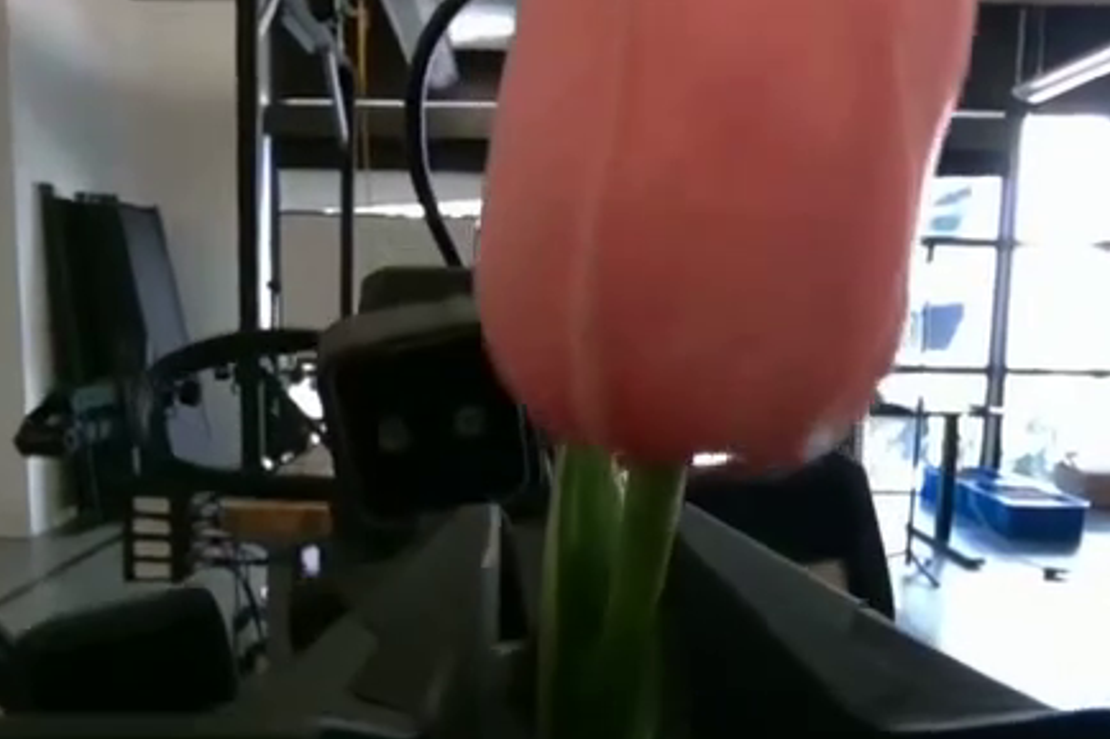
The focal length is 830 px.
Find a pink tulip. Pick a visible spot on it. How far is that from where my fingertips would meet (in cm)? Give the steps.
Where the fingertips would meet: pixel (597, 547), depth ≈ 10.9 cm
Pink tulip: pixel (730, 95), depth ≈ 6.4 cm
Forward = object depth - fingertip depth = 6.4 - 10.9 = -4.5 cm
Right of the fingertips ≈ 0.6 cm
Down from the fingertips ≈ -4.2 cm
Distance = √(forward² + right² + down²) = √((-4.5)² + 0.6² + (-4.2)²) = 6.2 cm
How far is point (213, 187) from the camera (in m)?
4.506
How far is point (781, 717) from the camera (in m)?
0.071
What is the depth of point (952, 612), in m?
3.255
